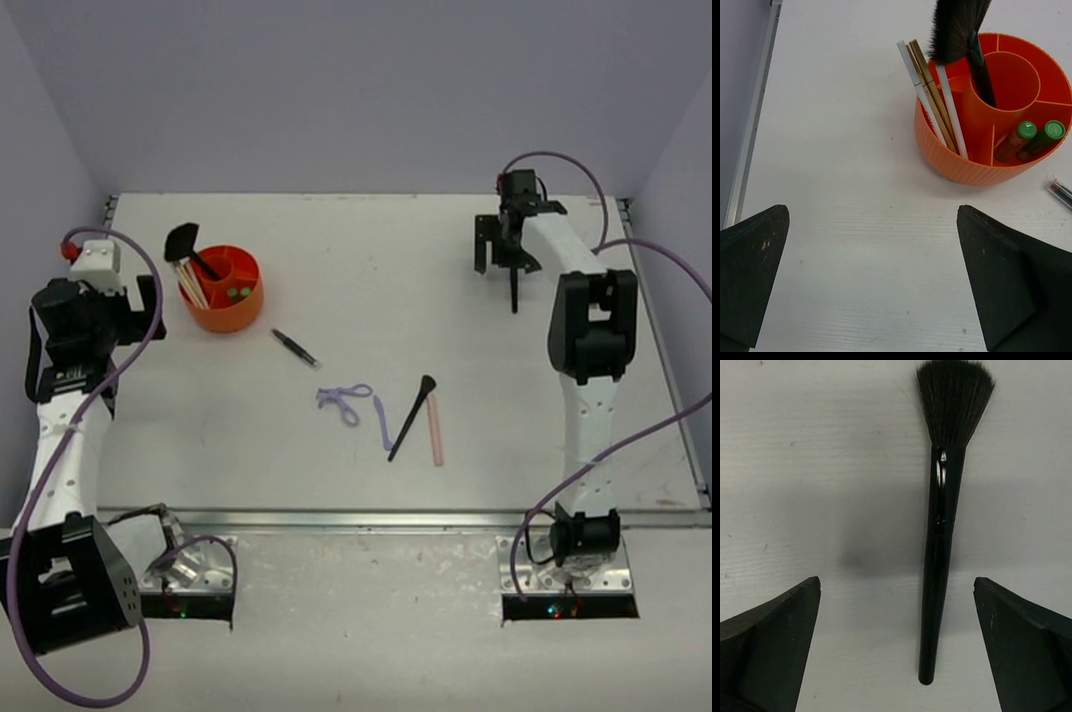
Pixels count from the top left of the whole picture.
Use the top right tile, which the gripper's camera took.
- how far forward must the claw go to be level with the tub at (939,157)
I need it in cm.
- 11.8 centimetres
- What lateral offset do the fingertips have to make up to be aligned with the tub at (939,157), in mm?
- right 63 millimetres
